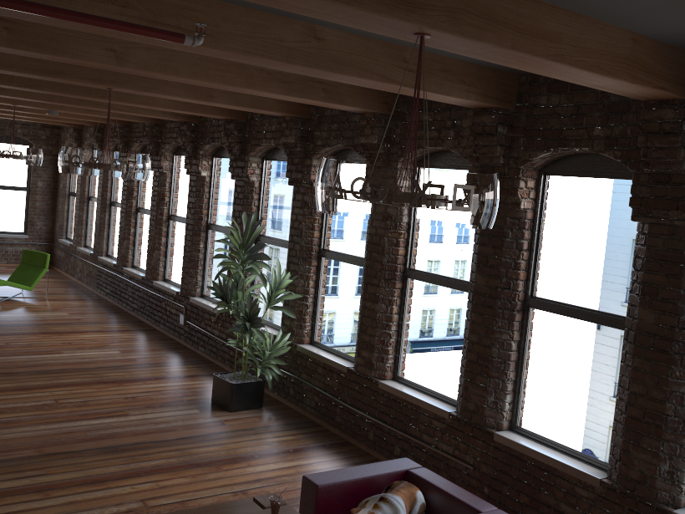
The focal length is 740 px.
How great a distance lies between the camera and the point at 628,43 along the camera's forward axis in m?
3.83

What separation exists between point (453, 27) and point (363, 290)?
164 inches

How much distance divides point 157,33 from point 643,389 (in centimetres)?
353

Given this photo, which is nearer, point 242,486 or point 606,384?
point 606,384

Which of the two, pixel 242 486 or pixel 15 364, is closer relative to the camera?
pixel 242 486

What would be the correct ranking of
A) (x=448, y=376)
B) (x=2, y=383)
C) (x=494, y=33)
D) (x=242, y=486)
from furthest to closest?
(x=2, y=383) > (x=448, y=376) > (x=242, y=486) > (x=494, y=33)

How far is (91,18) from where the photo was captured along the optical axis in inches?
124

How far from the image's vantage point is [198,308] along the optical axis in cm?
1024

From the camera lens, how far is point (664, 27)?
368cm

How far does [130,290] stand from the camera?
1250 cm

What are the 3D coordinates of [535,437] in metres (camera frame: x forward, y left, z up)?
(5.52, -1.44, -1.34)

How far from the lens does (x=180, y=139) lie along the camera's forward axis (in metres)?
10.4

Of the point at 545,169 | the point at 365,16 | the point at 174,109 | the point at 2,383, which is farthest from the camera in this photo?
the point at 174,109

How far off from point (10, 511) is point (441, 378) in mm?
3434

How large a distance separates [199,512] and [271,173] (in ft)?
17.8

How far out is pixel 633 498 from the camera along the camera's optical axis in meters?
4.66

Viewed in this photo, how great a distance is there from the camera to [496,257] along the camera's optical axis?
5678 mm

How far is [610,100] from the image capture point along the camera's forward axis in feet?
15.8

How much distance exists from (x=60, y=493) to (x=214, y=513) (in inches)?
75.6

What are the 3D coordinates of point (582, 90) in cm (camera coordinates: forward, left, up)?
(499, -164, 113)

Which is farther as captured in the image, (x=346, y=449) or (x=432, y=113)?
(x=346, y=449)

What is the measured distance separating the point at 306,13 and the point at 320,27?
149cm

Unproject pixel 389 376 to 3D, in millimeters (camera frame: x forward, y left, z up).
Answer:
(6898, -440, -1108)
